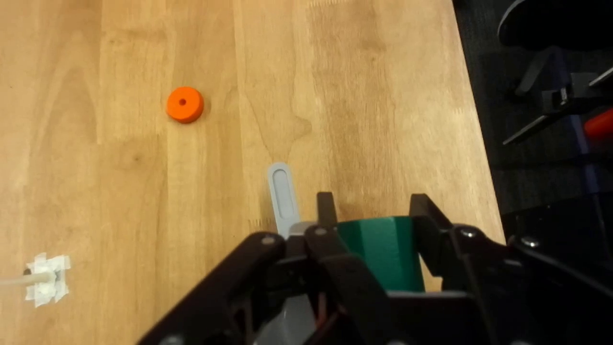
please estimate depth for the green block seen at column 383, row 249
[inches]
around 5.9 inches
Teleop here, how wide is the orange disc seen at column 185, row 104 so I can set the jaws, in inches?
around 1.5 inches
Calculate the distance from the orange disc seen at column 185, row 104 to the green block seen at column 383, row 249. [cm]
around 27.9 centimeters
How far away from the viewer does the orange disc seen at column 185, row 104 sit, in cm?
around 35.7 centimeters
